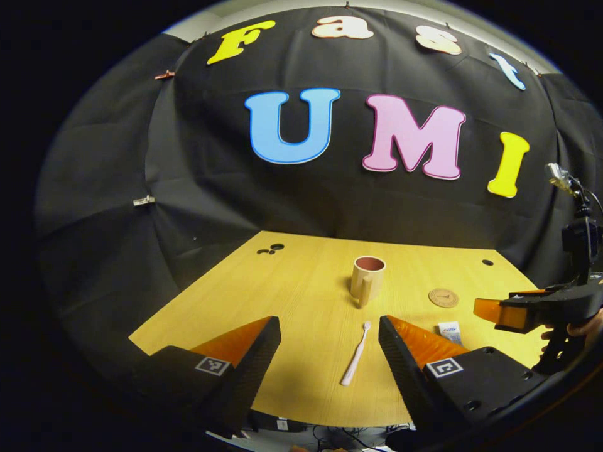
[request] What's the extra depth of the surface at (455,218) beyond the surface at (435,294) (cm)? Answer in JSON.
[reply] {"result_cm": 17.7}
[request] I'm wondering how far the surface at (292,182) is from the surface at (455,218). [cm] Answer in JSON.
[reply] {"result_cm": 63.5}
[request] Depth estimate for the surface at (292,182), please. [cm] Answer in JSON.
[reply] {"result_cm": 71.5}
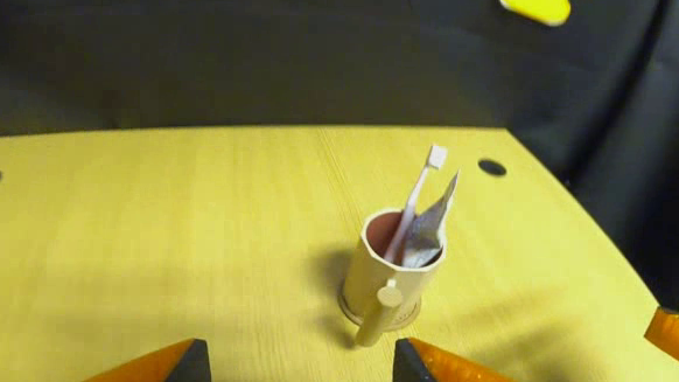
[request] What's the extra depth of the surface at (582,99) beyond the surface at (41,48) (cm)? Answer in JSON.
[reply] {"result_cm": 31.5}
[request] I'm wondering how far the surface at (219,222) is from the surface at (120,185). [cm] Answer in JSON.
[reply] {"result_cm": 15.4}
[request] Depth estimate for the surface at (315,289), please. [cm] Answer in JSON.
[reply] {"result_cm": 36.5}
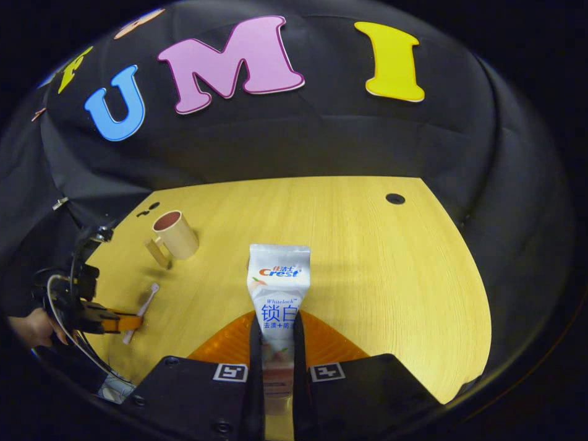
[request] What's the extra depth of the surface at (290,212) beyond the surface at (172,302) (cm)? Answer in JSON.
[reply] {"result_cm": 20.5}
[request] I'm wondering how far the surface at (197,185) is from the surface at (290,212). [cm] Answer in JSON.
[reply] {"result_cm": 47.5}
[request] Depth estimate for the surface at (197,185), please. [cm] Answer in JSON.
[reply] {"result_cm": 75.1}
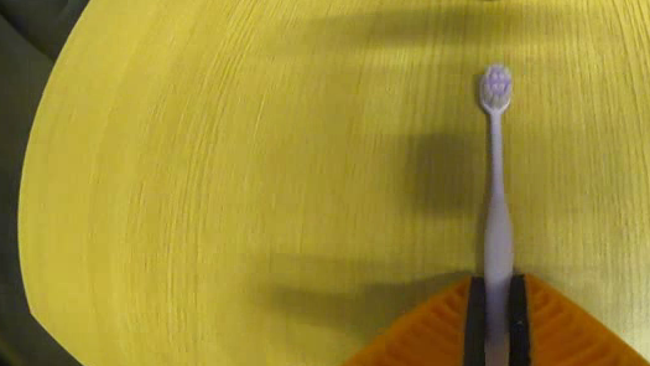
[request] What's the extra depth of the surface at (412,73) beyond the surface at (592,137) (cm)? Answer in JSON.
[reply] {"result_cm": 4.1}
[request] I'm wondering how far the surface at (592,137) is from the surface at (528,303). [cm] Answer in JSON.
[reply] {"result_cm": 8.1}
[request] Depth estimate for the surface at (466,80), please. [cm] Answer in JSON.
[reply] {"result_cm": 15.9}
